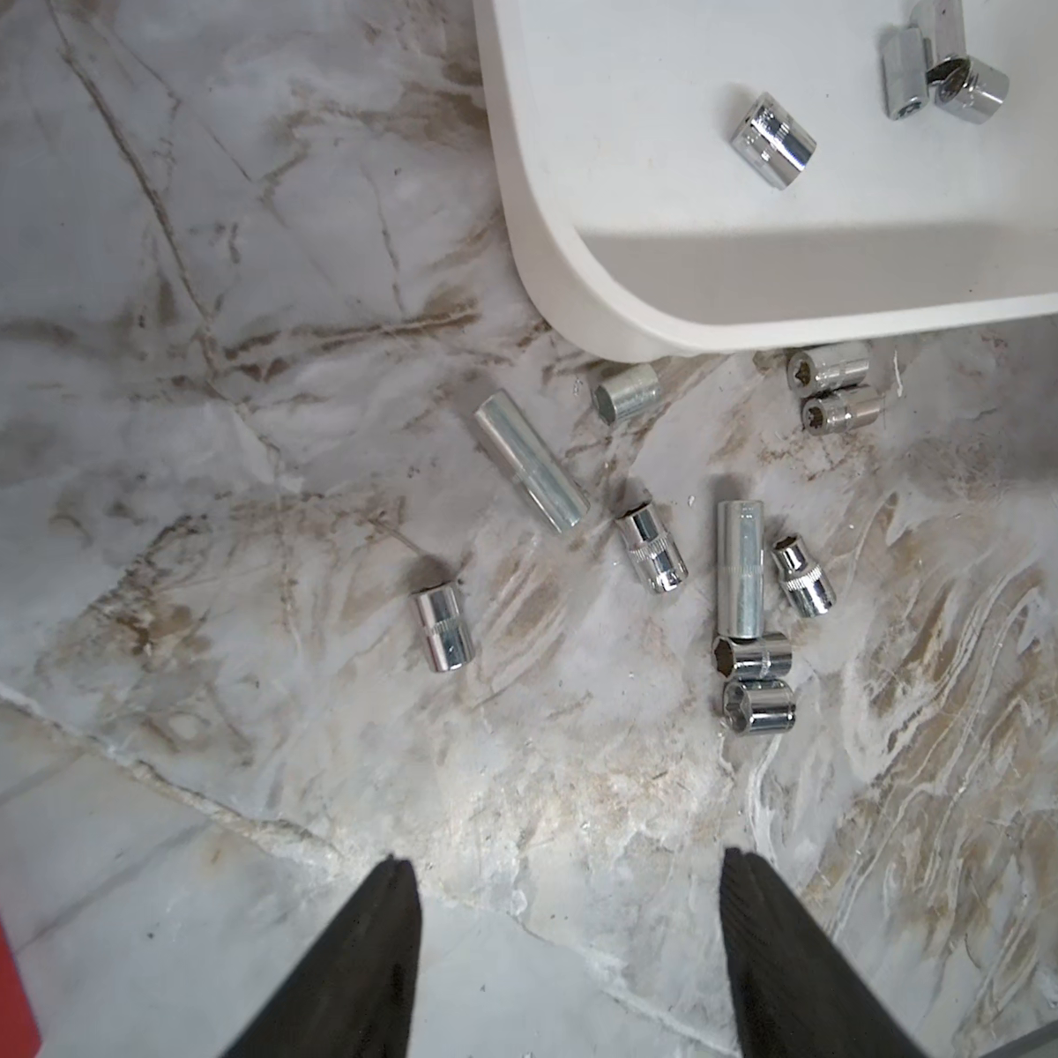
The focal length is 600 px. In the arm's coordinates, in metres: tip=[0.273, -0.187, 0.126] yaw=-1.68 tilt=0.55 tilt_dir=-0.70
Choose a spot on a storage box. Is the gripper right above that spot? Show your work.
Storage box: pixel (836, 271)
Spot straight below the gripper: (464, 702)
Offset right in the picture ≈ 0.144 m
Offset up in the picture ≈ 0.151 m
Picture right, in the arm's axes = (cos(yaw), sin(yaw)) = (cos(-1.68), sin(-1.68)) = (-0.109, -0.994)
Picture up, in the arm's axes = (-sin(yaw), cos(yaw)) = (0.994, -0.109)
Move = offset right × picture right + offset up × picture up = 0.144 × (-0.109, -0.994) + 0.151 × (0.994, -0.109) = (0.134, -0.160) m
Target = tip + move = (0.273, -0.187) + (0.134, -0.160) = (0.407, -0.347) m
Distance to move = √(0.134² + (-0.160)²) = 0.209 m
Lined up (within 0.02 m)? 0.209 ≥ 0.02, so no
